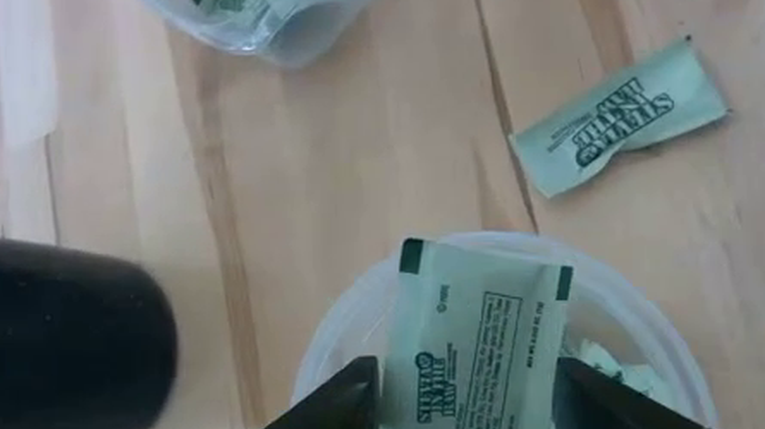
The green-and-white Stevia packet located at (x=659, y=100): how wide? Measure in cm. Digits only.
2.4

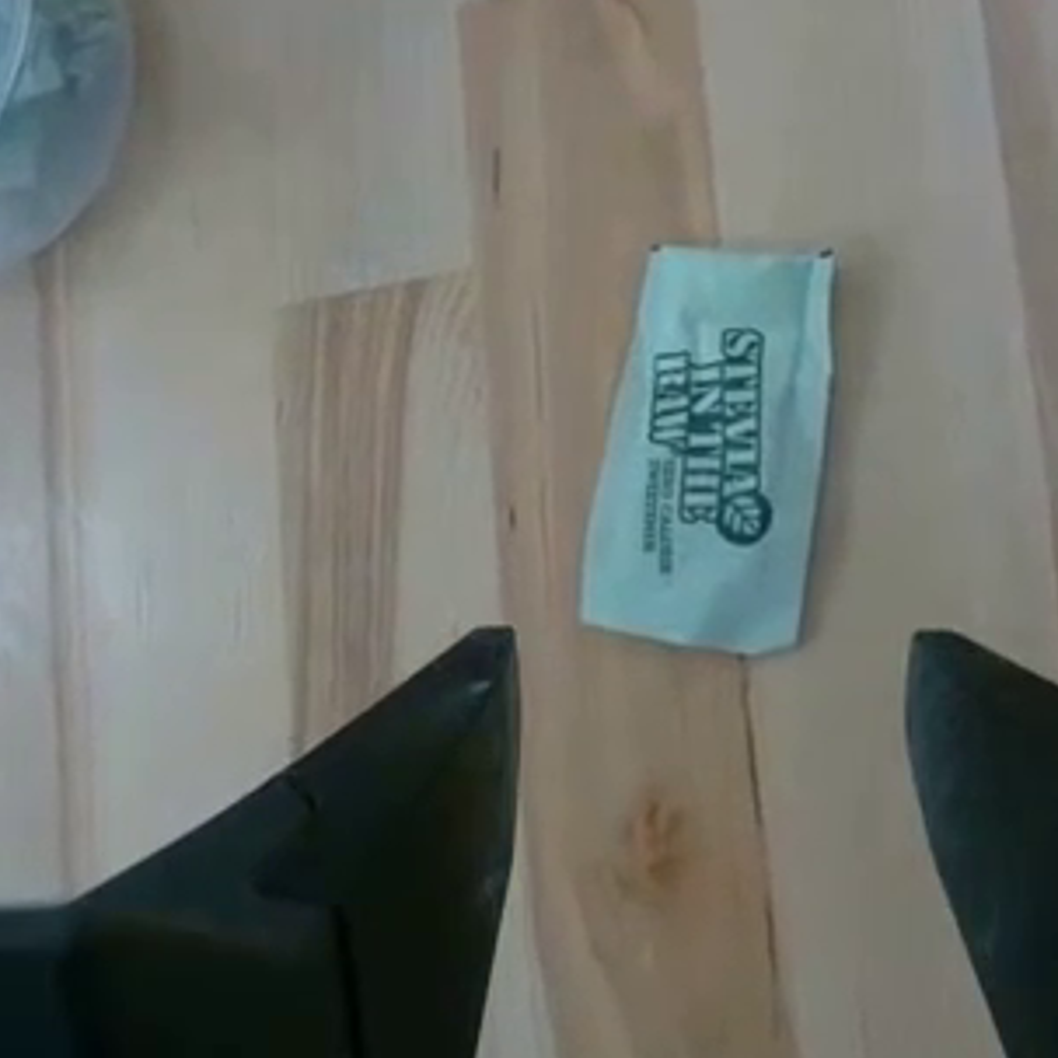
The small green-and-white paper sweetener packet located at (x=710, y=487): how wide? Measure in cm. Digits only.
3.4

